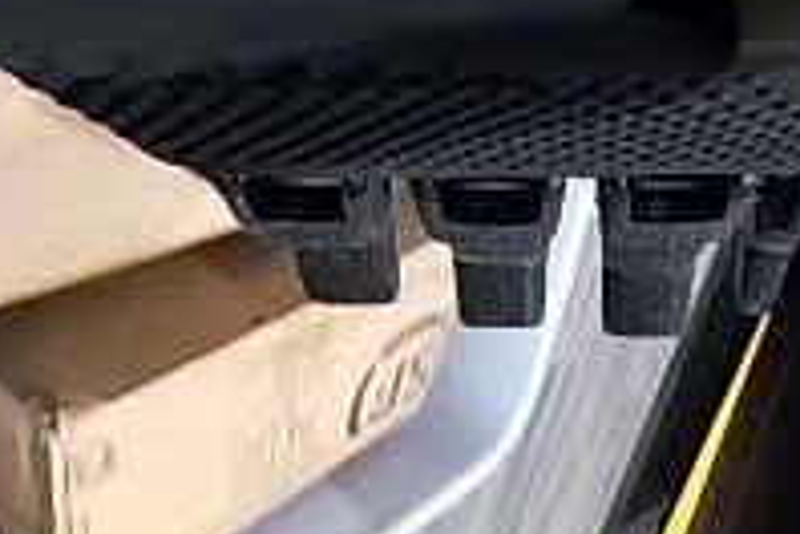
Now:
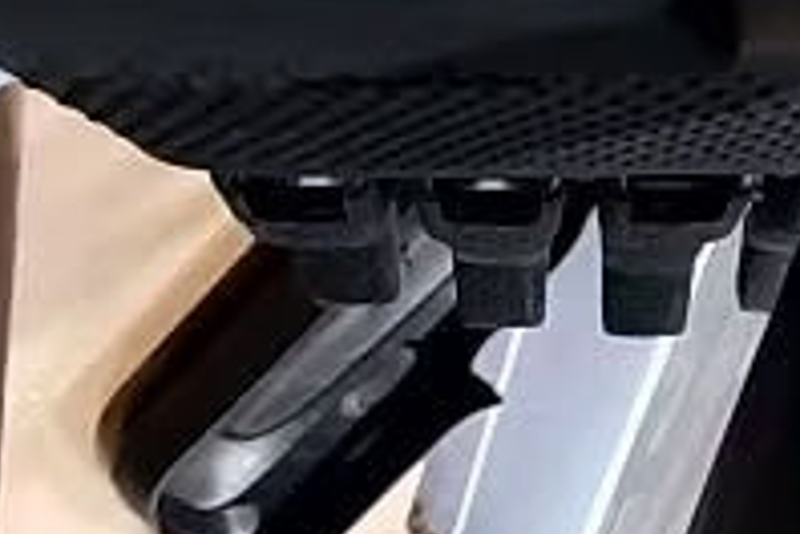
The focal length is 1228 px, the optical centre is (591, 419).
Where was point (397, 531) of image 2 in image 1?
hidden
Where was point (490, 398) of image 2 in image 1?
out of view
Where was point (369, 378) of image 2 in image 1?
out of view
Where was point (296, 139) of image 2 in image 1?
on the gripper
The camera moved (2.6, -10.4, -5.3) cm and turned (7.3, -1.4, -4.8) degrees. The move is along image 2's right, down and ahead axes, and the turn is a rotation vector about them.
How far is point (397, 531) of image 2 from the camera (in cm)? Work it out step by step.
In image 1: hidden, so can't triangulate
Estimated depth ~ 65.3 cm
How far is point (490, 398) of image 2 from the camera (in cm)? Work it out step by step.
In image 1: out of view, so can't triangulate
Estimated depth ~ 53.5 cm
